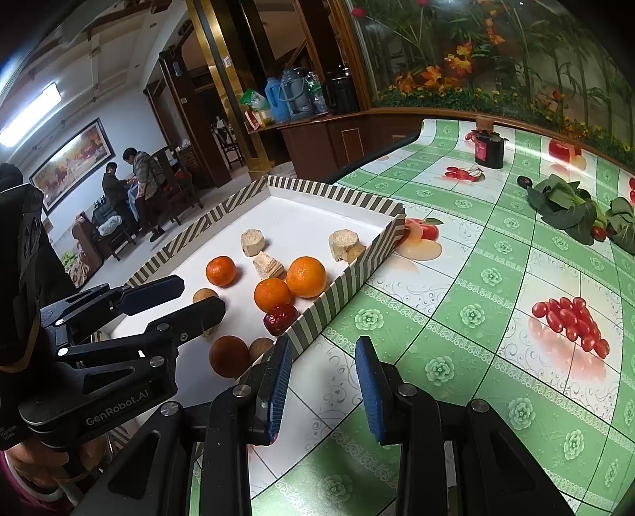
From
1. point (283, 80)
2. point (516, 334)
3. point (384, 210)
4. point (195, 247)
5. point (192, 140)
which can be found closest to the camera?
point (516, 334)

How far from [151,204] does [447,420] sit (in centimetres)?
335.1

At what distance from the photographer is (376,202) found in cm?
23.9

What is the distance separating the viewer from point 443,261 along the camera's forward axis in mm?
205

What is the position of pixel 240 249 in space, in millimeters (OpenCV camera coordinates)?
(-96, -40, 284)

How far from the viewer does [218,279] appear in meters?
0.230

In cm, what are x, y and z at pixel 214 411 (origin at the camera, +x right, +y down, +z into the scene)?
(-3.3, 4.1, 6.5)

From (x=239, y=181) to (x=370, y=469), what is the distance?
3.570 meters

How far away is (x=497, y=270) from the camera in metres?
0.180

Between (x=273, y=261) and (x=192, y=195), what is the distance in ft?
10.890

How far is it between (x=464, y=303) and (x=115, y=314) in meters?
0.266

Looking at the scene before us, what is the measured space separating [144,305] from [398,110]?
4.392ft

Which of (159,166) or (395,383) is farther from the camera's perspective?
(159,166)

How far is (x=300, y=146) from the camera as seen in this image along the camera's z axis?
4.696 ft

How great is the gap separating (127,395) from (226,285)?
0.593ft

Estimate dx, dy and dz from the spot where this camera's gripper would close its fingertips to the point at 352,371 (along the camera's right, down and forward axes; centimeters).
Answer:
(2.1, 2.4, 2.8)

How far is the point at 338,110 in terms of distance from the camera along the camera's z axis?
115.6 cm

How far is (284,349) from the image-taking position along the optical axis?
106 millimetres

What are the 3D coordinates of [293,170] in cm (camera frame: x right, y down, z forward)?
(-20.1, -87.3, 175.4)

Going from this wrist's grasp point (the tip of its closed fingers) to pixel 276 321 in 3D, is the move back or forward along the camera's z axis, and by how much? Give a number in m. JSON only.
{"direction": "forward", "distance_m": 0.053}

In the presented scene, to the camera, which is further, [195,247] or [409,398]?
[195,247]

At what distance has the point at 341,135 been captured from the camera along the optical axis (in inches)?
48.76

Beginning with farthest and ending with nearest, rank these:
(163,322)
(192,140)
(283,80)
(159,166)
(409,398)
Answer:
(192,140), (159,166), (283,80), (163,322), (409,398)

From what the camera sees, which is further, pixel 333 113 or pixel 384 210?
pixel 333 113

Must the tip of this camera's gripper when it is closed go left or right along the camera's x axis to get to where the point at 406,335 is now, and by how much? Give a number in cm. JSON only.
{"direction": "right", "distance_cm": 6.2}

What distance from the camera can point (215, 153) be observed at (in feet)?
10.036

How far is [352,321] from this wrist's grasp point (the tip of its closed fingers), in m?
0.064
